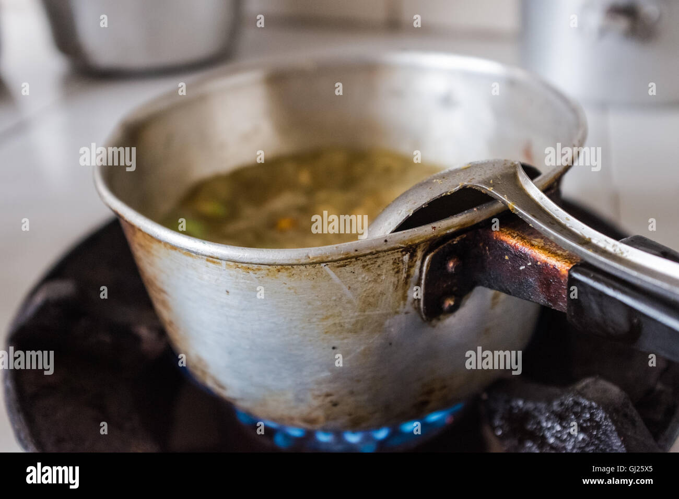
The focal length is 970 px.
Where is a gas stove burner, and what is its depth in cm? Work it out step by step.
Location: (353, 437)
Opposite edges: (240, 421), (452, 423)
Size in the image = sqrt((452 - 240)^2 + (423 - 421)^2) = 212 px
Real size ≈ 8.9 cm
Depth = focal length * real size / size in the image = 970 * 8.9 / 212 = 40.7 cm
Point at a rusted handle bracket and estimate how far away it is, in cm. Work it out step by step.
Location: (495, 266)
Opposite edges: (422, 276), (578, 259)
Size in the image = sqrt((578 - 422)^2 + (276 - 259)^2) = 157 px
Real size ≈ 5.2 cm
Depth = focal length * real size / size in the image = 970 * 5.2 / 157 = 32.1 cm
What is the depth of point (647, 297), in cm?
28.4
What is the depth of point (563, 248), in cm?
30.3
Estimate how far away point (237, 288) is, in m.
0.331
